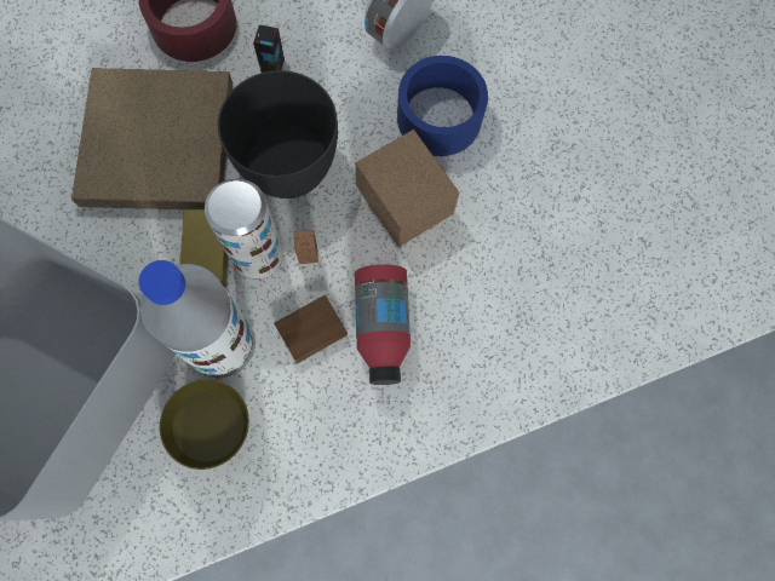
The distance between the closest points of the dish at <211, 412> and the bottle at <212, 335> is 5 millimetres.
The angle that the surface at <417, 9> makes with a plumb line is 0°.
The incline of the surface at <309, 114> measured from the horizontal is 76°.
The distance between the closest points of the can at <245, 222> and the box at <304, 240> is 15 millimetres.
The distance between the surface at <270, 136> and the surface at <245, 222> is 201 millimetres.
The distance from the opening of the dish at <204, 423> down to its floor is 18 millimetres.
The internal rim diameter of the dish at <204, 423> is 81 millimetres.
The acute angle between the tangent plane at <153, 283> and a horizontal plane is 0°.
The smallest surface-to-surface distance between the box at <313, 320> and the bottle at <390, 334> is 11 millimetres.
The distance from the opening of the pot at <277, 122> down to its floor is 82 millimetres.
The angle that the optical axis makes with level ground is 74°.
